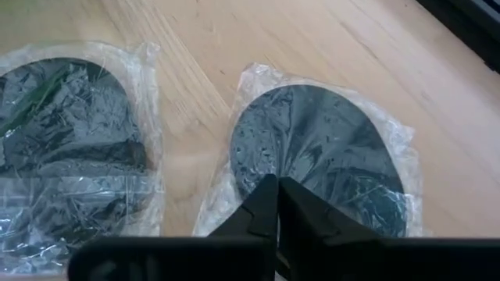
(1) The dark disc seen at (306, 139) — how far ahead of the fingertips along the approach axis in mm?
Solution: about 22 millimeters
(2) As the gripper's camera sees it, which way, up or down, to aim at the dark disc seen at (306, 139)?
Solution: up
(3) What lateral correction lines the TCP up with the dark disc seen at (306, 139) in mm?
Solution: right by 17 millimeters
